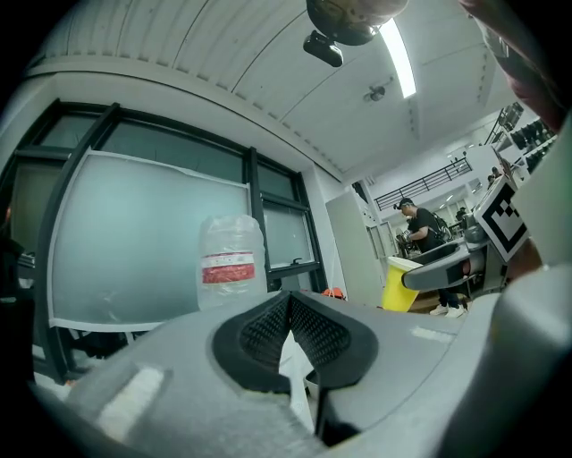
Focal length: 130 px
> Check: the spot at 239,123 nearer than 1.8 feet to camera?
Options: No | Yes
No
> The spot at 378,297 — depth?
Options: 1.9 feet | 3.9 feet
3.9 feet
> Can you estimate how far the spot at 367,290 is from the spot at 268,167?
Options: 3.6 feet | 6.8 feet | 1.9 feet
6.8 feet
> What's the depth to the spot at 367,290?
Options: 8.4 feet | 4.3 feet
4.3 feet
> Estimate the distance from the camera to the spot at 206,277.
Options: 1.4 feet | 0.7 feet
1.4 feet
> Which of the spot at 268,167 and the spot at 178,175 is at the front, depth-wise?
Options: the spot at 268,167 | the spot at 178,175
the spot at 178,175
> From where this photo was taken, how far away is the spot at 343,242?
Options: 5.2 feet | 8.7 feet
5.2 feet
